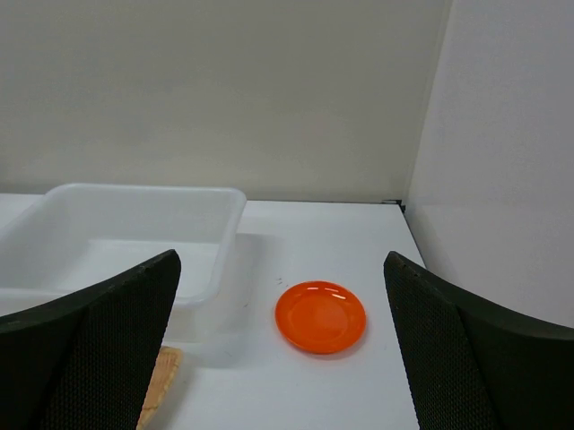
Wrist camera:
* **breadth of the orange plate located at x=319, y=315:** 15.0 cm
